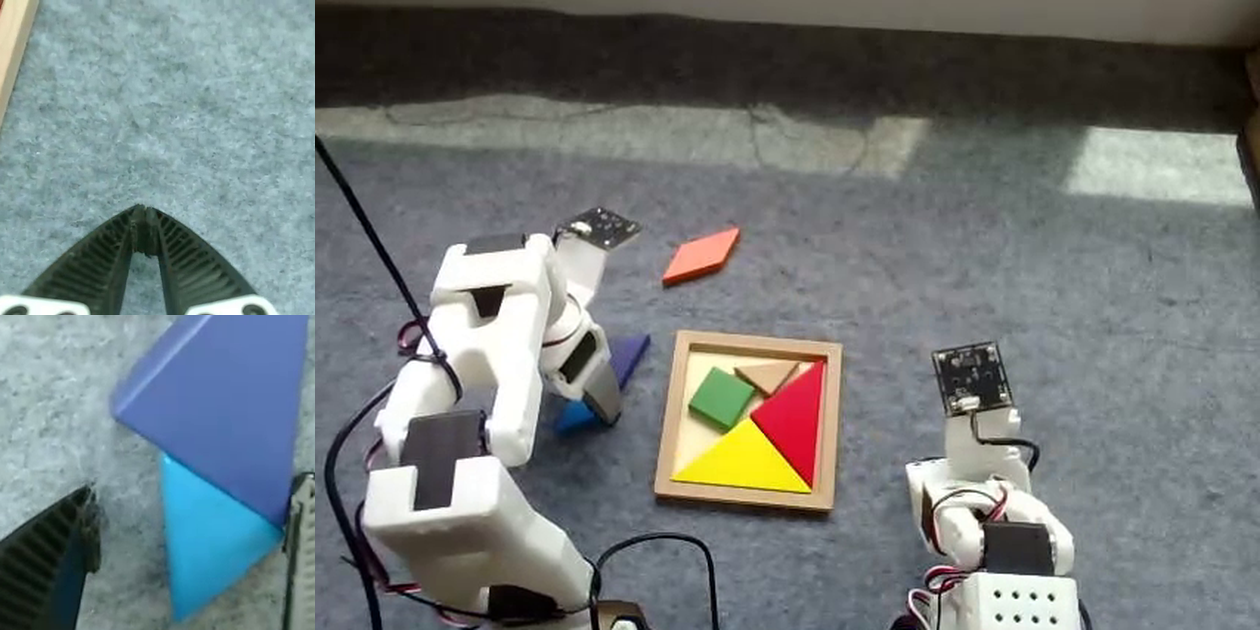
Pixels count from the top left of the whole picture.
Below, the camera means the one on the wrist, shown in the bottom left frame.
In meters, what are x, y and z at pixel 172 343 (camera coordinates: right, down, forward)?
(0.003, -0.021, 0.091)

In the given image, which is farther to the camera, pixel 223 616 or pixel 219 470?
pixel 223 616

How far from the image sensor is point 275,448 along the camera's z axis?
4.05 inches

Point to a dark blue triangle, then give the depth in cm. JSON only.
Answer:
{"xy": [233, 382], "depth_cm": 9.4}

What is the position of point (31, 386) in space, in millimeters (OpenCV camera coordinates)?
(-24, -16, 101)

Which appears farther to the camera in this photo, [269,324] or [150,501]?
[150,501]

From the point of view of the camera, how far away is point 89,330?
9.5cm

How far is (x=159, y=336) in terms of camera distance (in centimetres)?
9.8

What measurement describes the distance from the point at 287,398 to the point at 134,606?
68mm

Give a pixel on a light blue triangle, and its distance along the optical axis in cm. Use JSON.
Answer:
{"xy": [209, 542], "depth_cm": 11.6}

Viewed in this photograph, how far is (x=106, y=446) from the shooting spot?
111 mm

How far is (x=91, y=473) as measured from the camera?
11.4cm

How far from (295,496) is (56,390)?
0.051 meters

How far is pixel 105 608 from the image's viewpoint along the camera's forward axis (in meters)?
0.138

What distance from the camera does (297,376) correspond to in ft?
0.312

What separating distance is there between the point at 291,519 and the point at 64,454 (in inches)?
1.83

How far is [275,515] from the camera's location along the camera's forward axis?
11.2cm

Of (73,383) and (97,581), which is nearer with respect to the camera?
(73,383)

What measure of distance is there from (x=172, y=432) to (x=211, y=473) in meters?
0.012
